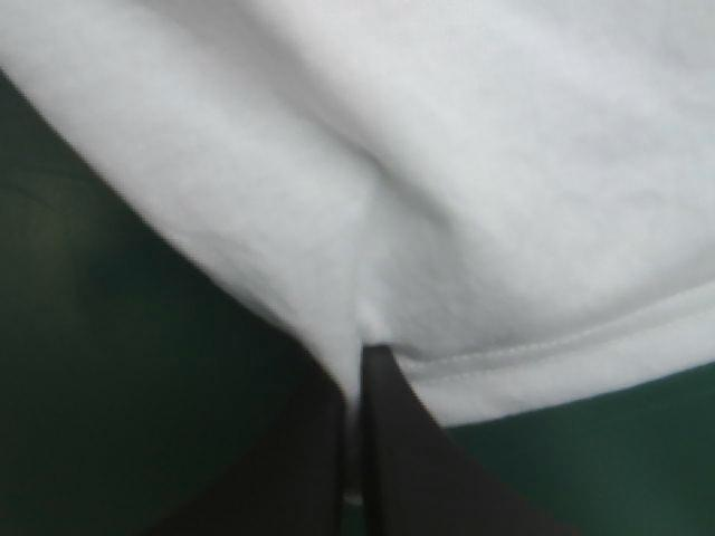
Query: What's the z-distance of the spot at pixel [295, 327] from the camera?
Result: 106 millimeters
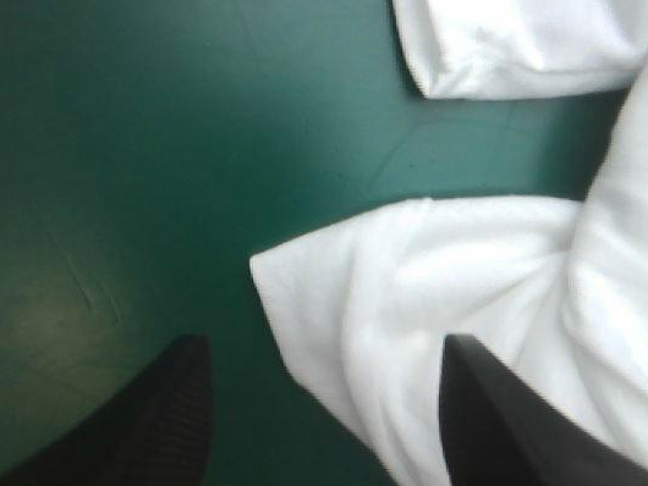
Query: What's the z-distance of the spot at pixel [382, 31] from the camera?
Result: 156 millimeters
